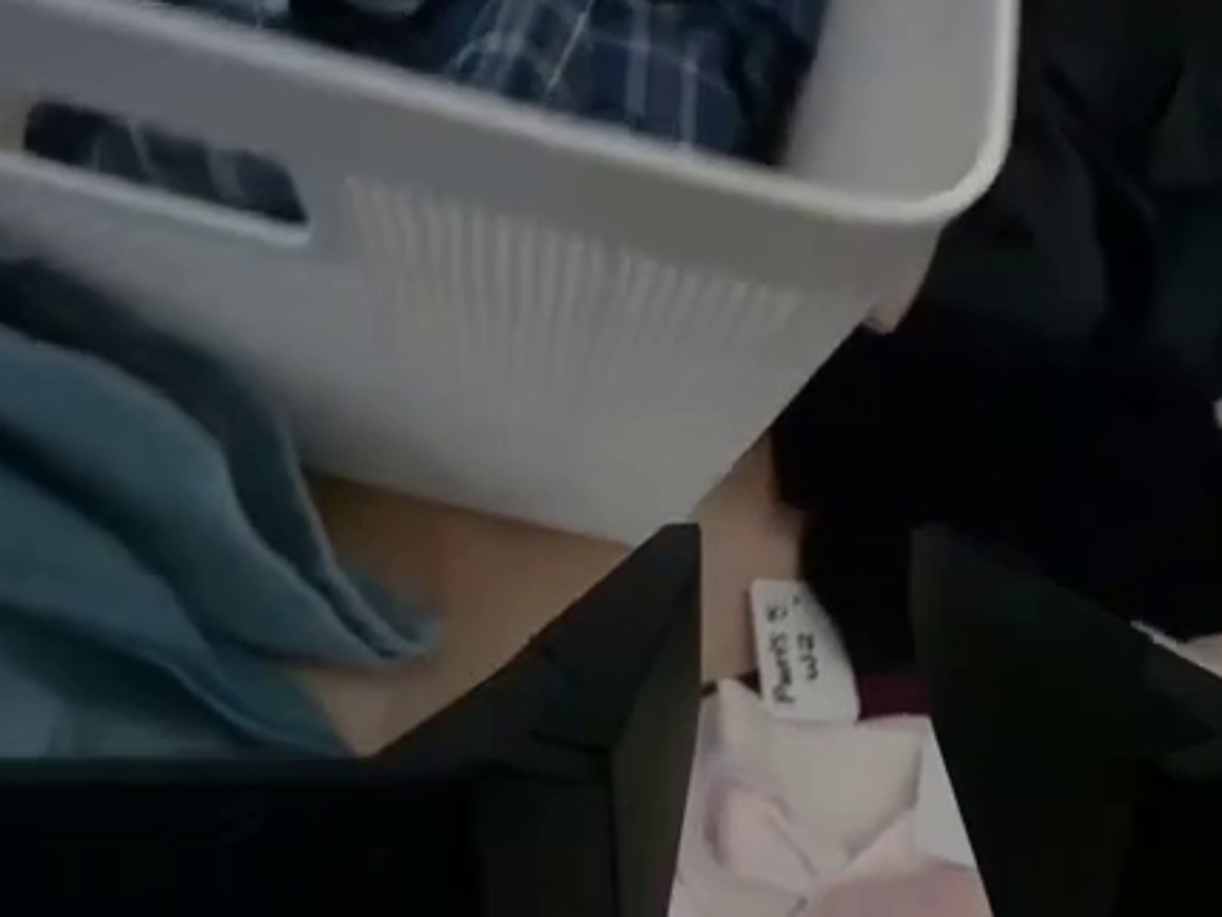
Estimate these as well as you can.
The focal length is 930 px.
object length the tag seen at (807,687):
4.6 centimeters
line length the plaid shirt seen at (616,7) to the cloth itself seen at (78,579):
21.6 centimeters
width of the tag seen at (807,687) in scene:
2.9 centimeters
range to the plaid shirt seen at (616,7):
28.2 centimeters
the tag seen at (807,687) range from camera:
31.1 centimeters
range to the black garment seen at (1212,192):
35.6 centimeters
